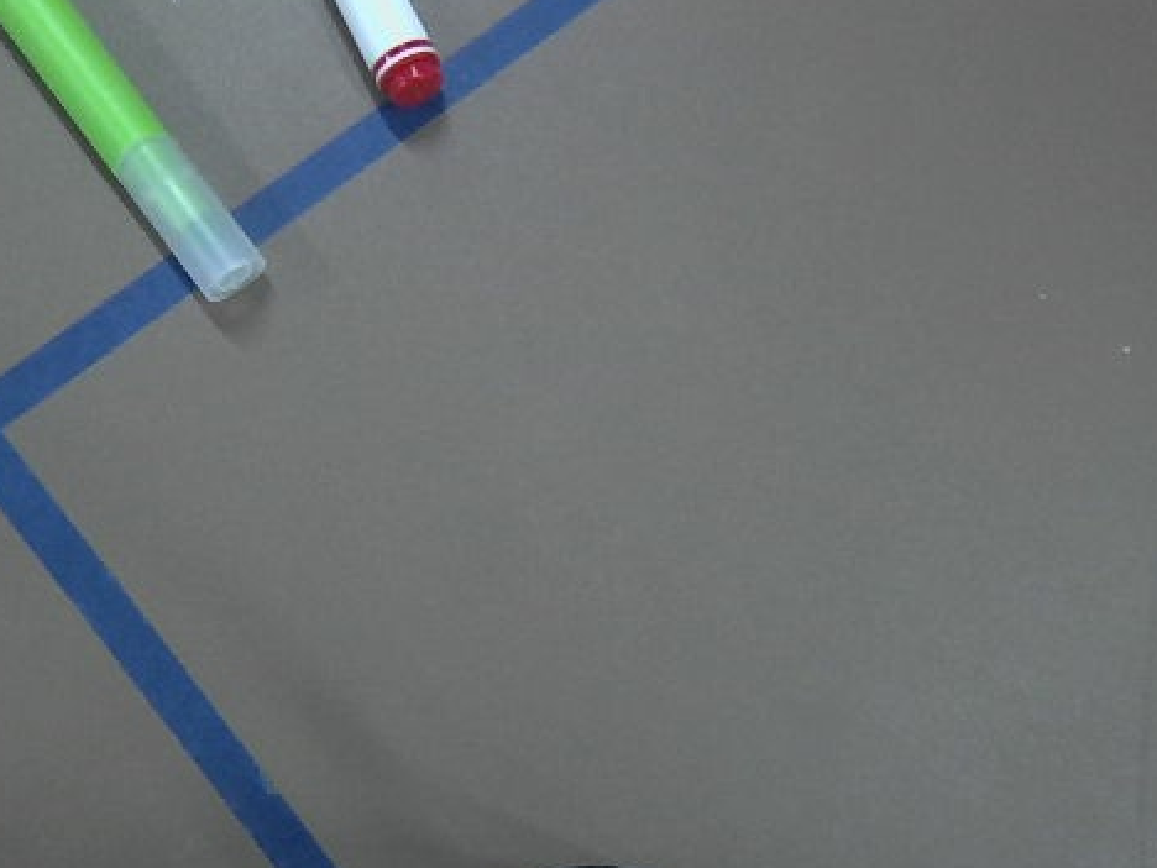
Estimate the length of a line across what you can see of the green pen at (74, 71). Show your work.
True span ≈ 1.5 cm
Opposite edges: (50, 90), (105, 49)
Span in the image = √((105 − 50)² + (90 − 49)²) = 69 px
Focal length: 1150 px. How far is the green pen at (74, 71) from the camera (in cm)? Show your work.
Distance from the camera = focal length × true span ÷ span in the image = 1150 × 1.5 ÷ 69 = 25.0 cm
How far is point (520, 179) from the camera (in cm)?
27.2
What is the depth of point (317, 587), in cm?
25.4
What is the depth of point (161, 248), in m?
0.26
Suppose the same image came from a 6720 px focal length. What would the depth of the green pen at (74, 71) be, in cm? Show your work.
Distance from the camera = focal length × true span ÷ span in the image = 6720 × 1.5 ÷ 69 = 146.1 cm
